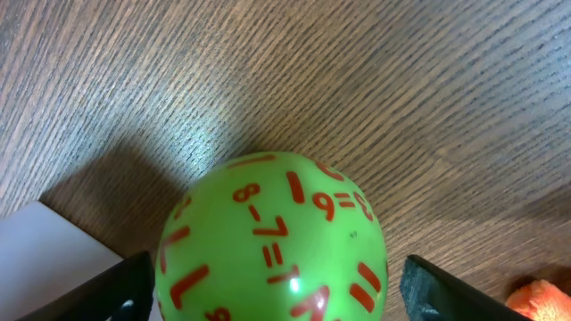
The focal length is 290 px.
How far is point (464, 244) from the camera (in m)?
0.117
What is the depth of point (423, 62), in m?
0.091
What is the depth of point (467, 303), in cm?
6.3
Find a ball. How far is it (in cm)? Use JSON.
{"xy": [272, 255], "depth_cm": 6.1}
